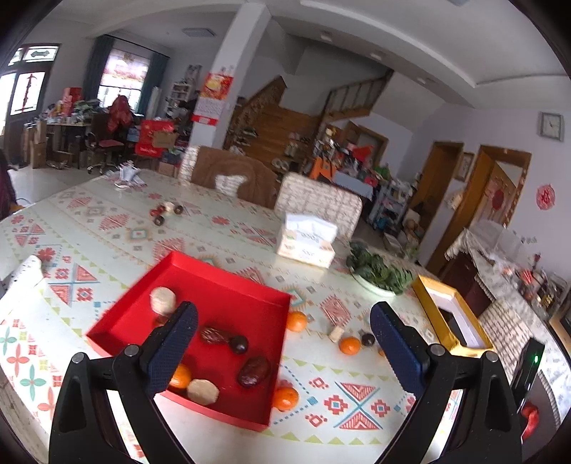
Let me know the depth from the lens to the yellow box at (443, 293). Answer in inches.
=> 25.2
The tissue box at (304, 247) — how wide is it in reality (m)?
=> 0.073
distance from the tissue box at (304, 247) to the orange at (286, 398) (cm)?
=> 36.8
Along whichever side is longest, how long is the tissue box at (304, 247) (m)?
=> 0.149
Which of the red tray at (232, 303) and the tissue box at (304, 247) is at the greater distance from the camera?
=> tissue box
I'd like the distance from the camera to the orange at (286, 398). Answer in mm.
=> 209
